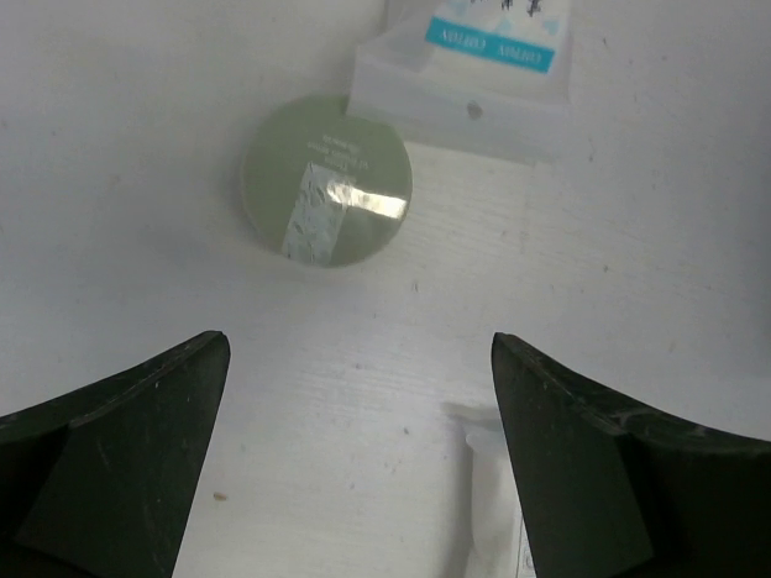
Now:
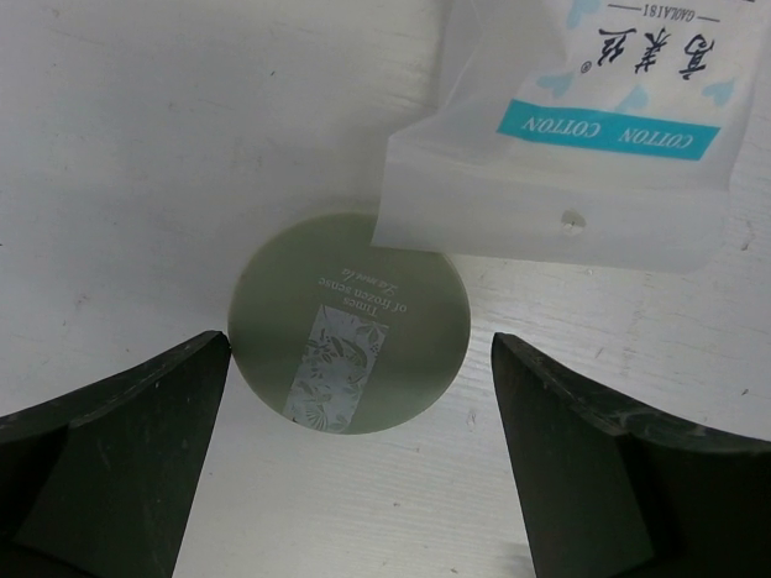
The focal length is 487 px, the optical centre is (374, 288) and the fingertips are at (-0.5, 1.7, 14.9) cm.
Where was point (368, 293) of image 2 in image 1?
[342, 153]
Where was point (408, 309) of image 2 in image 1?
[369, 166]
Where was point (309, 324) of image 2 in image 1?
[300, 177]
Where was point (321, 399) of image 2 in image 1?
[309, 237]
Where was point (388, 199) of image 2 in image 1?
[357, 87]
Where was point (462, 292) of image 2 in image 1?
[406, 156]
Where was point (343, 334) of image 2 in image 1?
[325, 185]
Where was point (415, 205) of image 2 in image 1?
[375, 91]
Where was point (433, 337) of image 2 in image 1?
[386, 189]
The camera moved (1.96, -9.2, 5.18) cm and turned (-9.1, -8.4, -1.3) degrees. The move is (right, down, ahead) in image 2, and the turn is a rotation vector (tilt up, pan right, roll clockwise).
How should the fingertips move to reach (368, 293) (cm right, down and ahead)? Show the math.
Same point in image 1: (342, 153)
Lens distortion: small
Without the rotation = (342, 153) rotated by (9.1, 8.4, 1.3) degrees = (418, 65)
Disparity in y = 65 − 293 = -228 px
Pixels from centre = 65 − 288 = -223 px
Depth = (focal length × move down − pixels from centre × move ahead) ÷ disparity = (487 × (-9.2) − (-223) × 5.18) ÷ (-228) = (-4480.4 − (-1155.14)) ÷ (-228) = -3325.26 ÷ (-228) = 14.6 cm
Right of the camera = (x − centre x) × depth ÷ focal length = (368 − 374) × 14.6 ÷ 487 = -0.2 cm
Down from the camera = (y − centre y) × depth ÷ focal length = (293 − 288) × 14.6 ÷ 487 = 0.1 cm
From the fingertips = (right, down, depth) − fingertips = (-0.2, 0.1, 14.6) − (-0.5, 1.7, 14.9) = (0.3, -1.6, -0.3) cm
Is that point where the fingertips would close? maybe
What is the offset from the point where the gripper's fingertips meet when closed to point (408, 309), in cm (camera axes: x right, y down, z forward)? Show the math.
Same point in image 1: (369, 166)
Lens distortion: small
Without the rotation = (369, 166) rotated by (9.1, 8.4, 1.3) degrees = (447, 79)
Disparity in y = 79 − 309 = -230 px
Pixels from centre = 79 − 288 = -209 px
Depth = (focal length × move down − pixels from centre × move ahead) ÷ disparity = (487 × (-9.2) − (-209) × 5.18) ÷ (-230) = (-4480.4 − (-1082.62)) ÷ (-230) = -3397.78 ÷ (-230) = 14.8 cm
Right of the camera = (x − centre x) × depth ÷ focal length = (408 − 374) × 14.8 ÷ 487 = 1.0 cm
Down from the camera = (y − centre y) × depth ÷ focal length = (309 − 288) × 14.8 ÷ 487 = 0.6 cm
From the fingertips = (right, down, depth) − fingertips = (1.0, 0.6, 14.8) − (-0.5, 1.7, 14.9) = (1.5, -1.1, -0.1) cm
Is that point where the fingertips would close? maybe
